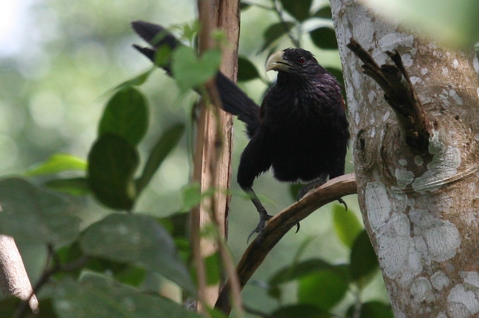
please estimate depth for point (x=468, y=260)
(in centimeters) approximately 57.6 centimeters
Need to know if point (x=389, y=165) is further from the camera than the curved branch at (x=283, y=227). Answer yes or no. no
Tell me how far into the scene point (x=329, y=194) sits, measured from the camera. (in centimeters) approximately 76.2 centimeters
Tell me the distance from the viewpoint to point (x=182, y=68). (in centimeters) approximately 43.3 centimeters
